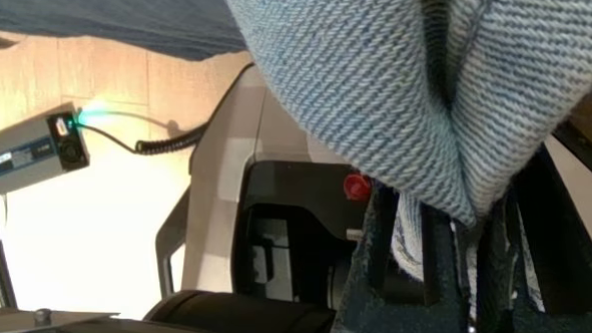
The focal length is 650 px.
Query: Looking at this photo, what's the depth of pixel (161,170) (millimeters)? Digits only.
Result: 1121
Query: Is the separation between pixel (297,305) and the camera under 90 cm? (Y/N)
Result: Y
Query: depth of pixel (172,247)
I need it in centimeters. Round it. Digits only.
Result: 83
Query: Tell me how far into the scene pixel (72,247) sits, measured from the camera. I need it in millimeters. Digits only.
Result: 1307
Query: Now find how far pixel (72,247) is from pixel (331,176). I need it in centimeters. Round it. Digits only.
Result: 80
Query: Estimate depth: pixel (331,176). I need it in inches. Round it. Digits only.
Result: 26
